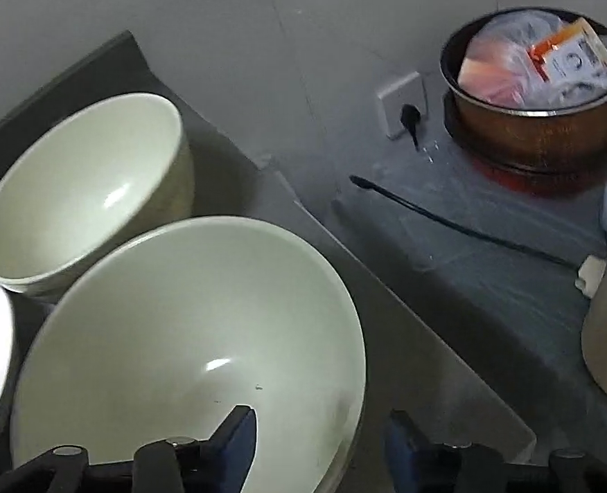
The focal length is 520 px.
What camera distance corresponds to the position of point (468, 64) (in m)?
0.560

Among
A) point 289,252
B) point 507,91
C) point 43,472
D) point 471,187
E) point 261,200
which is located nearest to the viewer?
point 43,472

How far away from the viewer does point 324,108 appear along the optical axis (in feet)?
2.232

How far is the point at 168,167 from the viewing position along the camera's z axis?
246mm

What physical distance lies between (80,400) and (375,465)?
0.433ft

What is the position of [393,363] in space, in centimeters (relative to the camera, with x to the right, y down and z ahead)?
(4.2, 5.5, 23.6)

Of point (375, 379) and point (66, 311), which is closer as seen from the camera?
point (66, 311)

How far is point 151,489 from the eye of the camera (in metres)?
0.073

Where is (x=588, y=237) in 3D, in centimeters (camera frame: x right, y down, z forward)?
(31.4, -1.6, 50.6)

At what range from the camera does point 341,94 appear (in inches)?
26.87

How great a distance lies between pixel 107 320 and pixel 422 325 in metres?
0.148

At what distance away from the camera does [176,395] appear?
0.749ft

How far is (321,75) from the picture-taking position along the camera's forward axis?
645 millimetres

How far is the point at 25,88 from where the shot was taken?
440 millimetres

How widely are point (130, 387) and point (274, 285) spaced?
8.4 cm

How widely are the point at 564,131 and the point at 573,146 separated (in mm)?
27

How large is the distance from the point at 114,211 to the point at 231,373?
0.553 ft

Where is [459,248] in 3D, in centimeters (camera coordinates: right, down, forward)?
(17.0, 0.0, 54.8)

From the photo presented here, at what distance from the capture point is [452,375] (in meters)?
0.223

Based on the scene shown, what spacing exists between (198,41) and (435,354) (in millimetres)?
438

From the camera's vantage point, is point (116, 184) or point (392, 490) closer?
point (392, 490)

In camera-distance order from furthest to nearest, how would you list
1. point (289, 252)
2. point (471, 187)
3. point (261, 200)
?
point (471, 187) > point (261, 200) > point (289, 252)
